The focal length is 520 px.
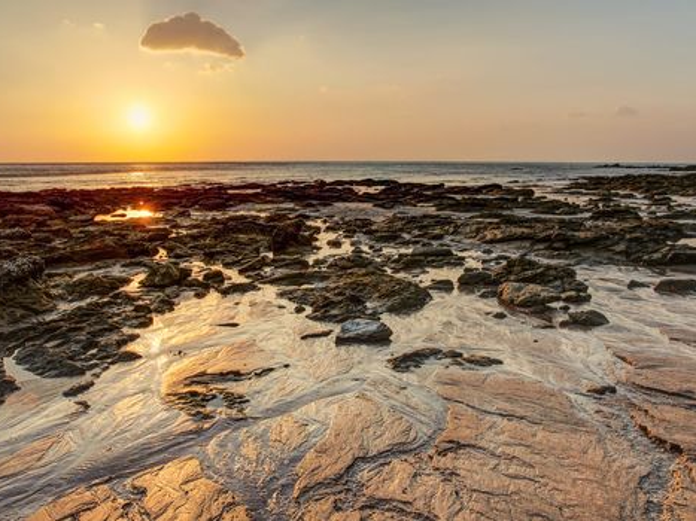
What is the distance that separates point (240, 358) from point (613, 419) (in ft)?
14.1

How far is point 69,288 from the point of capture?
10.3 meters

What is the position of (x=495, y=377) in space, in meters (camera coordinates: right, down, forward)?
(1.67, 1.32, 5.82)

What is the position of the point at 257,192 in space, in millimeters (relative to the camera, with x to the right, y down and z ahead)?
(-6964, -5199, 39582)

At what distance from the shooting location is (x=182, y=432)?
4.78 meters

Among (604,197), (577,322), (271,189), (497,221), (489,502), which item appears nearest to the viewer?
(489,502)

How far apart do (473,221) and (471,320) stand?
40.6ft

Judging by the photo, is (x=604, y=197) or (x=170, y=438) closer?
(x=170, y=438)

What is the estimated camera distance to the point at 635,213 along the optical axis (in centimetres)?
2051

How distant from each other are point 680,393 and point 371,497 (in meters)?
3.57

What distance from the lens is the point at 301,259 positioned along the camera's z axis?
13.0 meters

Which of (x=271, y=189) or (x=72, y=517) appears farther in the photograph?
(x=271, y=189)

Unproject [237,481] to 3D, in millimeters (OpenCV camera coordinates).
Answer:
(-852, 1710, 3995)

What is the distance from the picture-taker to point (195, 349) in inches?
277

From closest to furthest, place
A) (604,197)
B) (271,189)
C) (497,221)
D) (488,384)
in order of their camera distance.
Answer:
(488,384) < (497,221) < (604,197) < (271,189)

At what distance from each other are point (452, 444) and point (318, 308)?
4.55m

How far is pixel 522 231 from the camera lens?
15.9 m

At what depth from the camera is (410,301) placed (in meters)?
8.83

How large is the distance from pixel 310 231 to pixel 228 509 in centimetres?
1479

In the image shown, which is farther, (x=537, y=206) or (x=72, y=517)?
(x=537, y=206)

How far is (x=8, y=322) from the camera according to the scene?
8007 mm

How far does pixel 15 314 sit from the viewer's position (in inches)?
328

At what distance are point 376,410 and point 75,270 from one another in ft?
32.9
